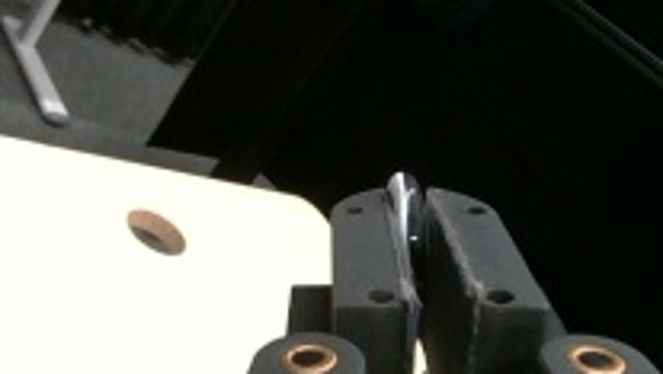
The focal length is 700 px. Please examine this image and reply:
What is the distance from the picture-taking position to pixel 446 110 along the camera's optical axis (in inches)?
64.39

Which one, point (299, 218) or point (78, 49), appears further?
point (78, 49)

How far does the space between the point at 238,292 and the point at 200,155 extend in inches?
52.98

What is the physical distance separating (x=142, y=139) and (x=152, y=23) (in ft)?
2.234

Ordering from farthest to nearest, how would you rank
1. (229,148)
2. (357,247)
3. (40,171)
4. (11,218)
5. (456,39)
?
1. (229,148)
2. (456,39)
3. (40,171)
4. (11,218)
5. (357,247)

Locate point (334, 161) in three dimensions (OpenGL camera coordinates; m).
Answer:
(0.009, 0.067, -1.840)

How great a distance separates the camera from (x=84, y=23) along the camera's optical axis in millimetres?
2503

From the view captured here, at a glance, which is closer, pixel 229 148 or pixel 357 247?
pixel 357 247

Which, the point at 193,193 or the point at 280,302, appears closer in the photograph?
the point at 280,302

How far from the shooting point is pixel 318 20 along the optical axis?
1713 mm

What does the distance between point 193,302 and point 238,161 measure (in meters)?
1.375

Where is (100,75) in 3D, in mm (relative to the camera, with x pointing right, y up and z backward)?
(-761, 370, -2320)

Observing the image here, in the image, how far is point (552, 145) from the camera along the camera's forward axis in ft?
4.777

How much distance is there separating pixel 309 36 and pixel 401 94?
0.270m

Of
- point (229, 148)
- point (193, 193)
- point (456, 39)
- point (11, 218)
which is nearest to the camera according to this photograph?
point (11, 218)

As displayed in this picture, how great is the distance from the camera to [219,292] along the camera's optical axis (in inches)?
20.10

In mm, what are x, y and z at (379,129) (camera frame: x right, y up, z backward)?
(122, 145, -1759)

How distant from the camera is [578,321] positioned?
54.11 inches

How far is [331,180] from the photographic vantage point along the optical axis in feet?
6.034

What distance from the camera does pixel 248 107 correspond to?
179.1 cm

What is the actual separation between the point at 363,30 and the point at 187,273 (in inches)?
51.76

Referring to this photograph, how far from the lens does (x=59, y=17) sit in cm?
244.4

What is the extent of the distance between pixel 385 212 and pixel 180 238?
452 millimetres
